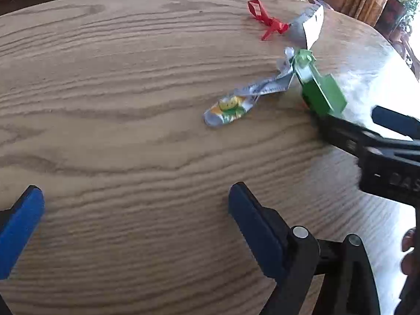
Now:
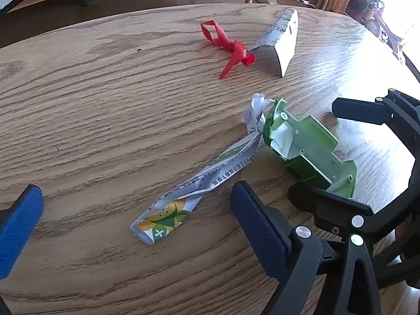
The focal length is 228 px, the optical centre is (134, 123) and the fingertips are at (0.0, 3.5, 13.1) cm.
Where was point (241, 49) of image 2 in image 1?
[277, 22]
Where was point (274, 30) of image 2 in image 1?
[303, 15]
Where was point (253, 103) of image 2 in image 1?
[286, 53]
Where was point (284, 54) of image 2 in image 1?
[310, 33]
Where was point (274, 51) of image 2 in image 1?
[302, 29]
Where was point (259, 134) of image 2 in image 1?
[290, 72]
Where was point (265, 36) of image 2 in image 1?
[296, 18]
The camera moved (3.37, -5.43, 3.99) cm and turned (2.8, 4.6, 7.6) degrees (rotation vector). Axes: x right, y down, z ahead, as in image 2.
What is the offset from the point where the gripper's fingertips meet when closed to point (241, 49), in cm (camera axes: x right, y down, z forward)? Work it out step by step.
Match in image 1: (277, 22)
Lens distortion: too large to triangulate
Estimated depth ~ 16.5 cm
Right of the camera ~ 8.7 cm
Down from the camera ~ -6.1 cm
From the fingertips = (right, down, depth) - fingertips = (8.7, -6.1, 16.5) - (0.0, 3.5, 13.1) = (8.7, -9.6, 3.4) cm
Between the fingers? no
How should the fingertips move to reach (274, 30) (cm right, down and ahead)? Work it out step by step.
Match in image 1: (303, 15)
Lens distortion: too large to triangulate
Estimated depth ~ 17.1 cm
Right of the camera ~ 13.1 cm
Down from the camera ~ -8.7 cm
From the fingertips = (right, down, depth) - fingertips = (13.1, -8.7, 17.1) - (0.0, 3.5, 13.1) = (13.1, -12.2, 4.0) cm
Between the fingers? no
